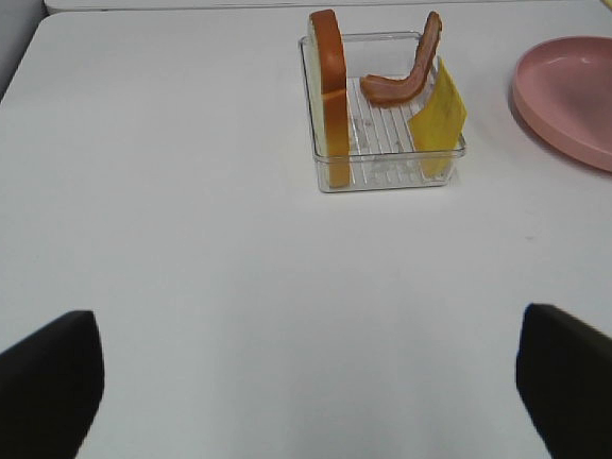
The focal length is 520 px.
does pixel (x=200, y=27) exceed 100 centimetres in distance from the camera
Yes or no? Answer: No
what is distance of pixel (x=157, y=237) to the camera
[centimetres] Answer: 45.1 centimetres
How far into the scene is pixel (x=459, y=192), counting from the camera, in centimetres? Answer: 48.6 centimetres
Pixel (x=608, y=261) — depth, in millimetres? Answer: 439 millimetres
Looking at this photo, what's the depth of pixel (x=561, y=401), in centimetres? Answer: 10.5 centimetres
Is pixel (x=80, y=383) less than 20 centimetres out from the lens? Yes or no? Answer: Yes
